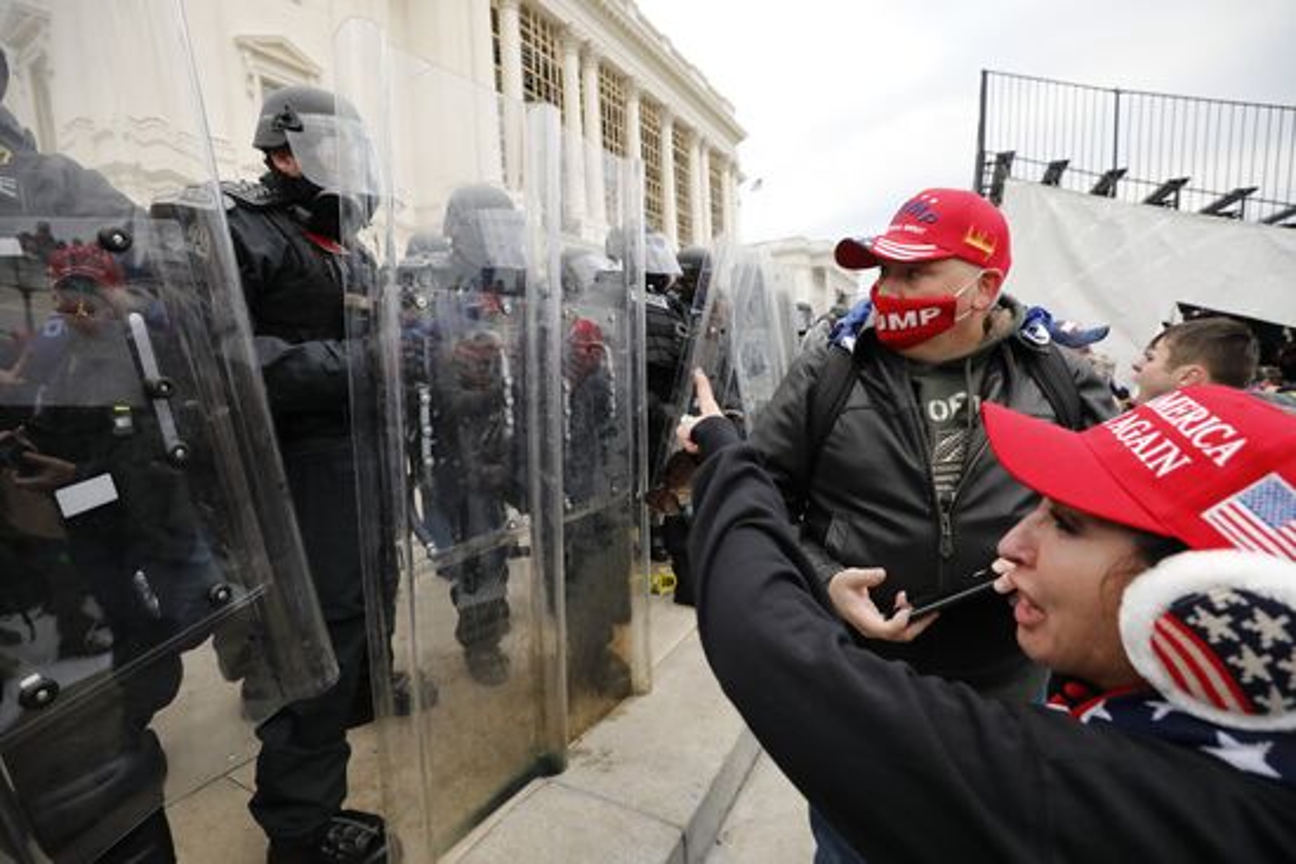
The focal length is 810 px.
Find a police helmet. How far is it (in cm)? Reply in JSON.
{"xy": [295, 111], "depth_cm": 176.6}
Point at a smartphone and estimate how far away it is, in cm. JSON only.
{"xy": [957, 594], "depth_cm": 130.1}
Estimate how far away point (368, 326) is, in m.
1.542
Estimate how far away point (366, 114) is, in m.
1.493
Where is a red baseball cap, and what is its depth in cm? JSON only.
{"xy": [936, 234], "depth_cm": 137.0}
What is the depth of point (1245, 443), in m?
0.736
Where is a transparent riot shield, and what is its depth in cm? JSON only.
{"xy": [604, 443], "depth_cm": 227.0}
